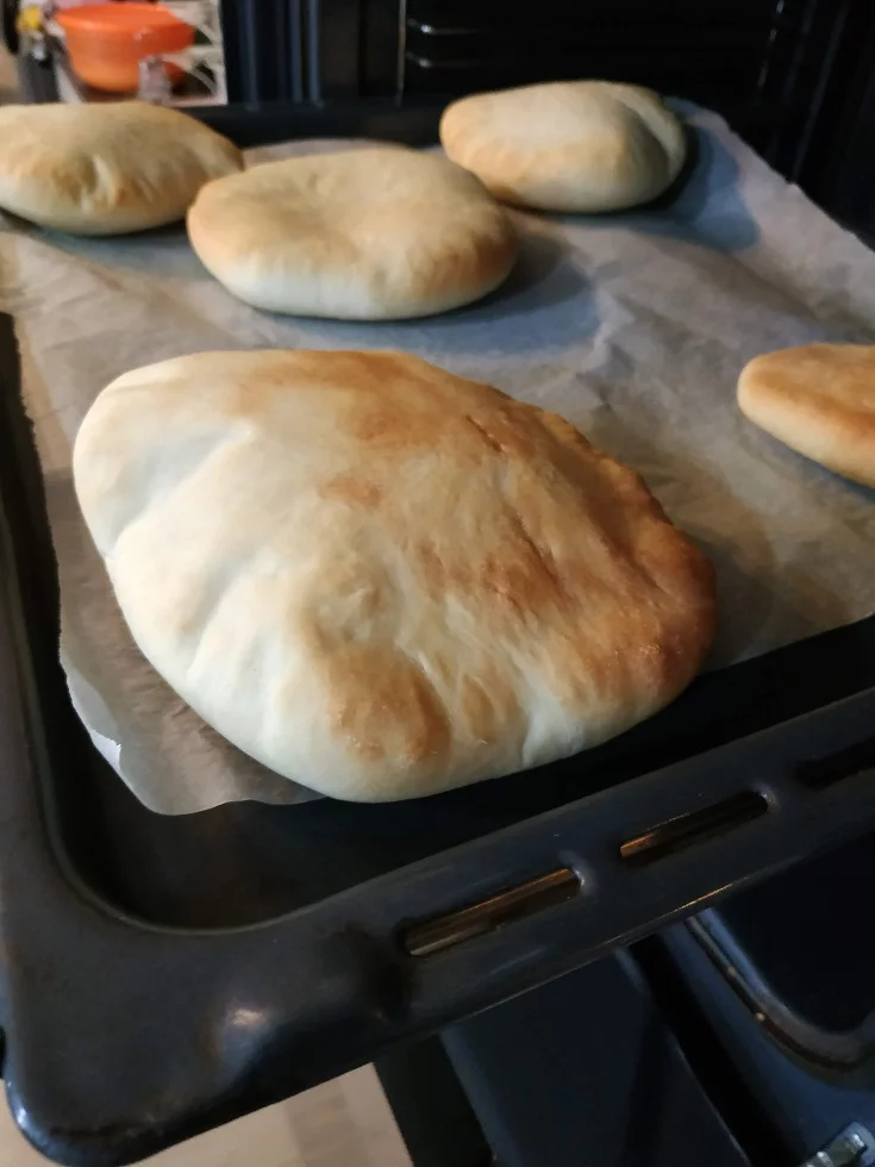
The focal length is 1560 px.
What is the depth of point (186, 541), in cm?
36.7
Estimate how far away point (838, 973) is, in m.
0.396
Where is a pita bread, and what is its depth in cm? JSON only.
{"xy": [383, 566], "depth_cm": 36.1}
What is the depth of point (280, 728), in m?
0.339
